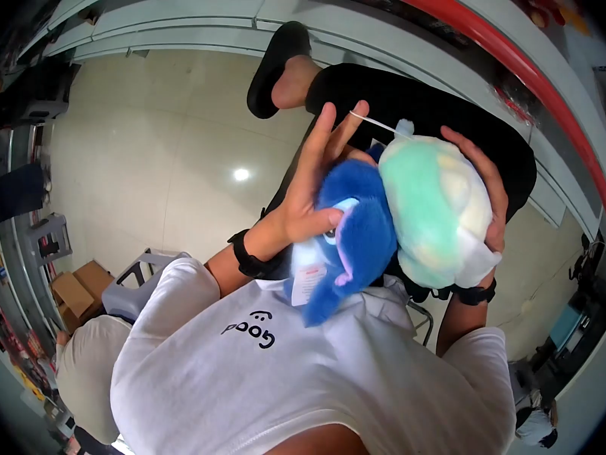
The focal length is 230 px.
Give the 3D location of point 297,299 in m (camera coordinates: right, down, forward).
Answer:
(-0.007, 0.084, 0.264)

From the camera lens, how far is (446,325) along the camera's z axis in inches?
13.22

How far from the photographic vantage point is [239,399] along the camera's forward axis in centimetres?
15.3

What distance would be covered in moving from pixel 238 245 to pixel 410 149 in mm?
242

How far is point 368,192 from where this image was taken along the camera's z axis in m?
0.201

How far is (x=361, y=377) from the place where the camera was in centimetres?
20.2

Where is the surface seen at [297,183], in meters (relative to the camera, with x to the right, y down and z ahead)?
(-0.005, -0.042, 0.223)

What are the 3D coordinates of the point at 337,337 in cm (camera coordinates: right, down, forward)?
(4.3, 13.6, 26.4)

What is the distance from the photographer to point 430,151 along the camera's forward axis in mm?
171

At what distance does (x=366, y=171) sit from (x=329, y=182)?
0.037 m

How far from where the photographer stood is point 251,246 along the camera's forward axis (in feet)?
0.989

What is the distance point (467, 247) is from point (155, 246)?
141.8 centimetres

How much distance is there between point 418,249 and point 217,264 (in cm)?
28.2

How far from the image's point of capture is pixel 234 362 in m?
0.187

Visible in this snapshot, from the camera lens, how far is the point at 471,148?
6.66 inches

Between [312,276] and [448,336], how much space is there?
301 mm

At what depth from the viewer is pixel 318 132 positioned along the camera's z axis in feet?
0.599
